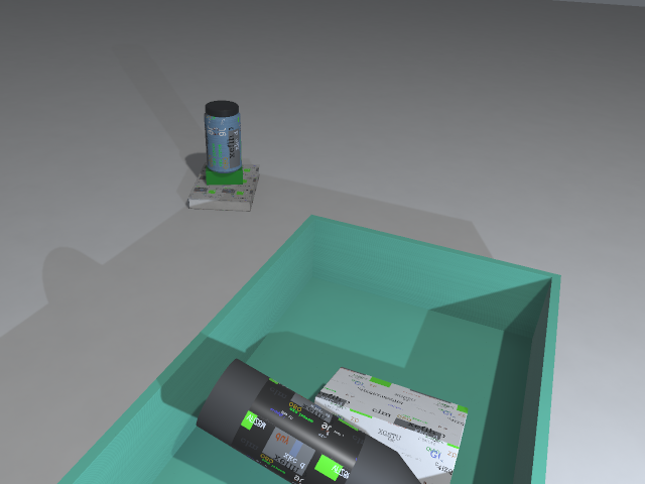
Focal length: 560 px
farther item, the spot at column 513, row 284 vs the book located at column 225, row 192:
book located at column 225, row 192
deeper of the box located at column 399, row 420 and the spot at column 436, row 67:
spot at column 436, row 67
the spot at column 308, row 328 distance to camera (cm):
86.4
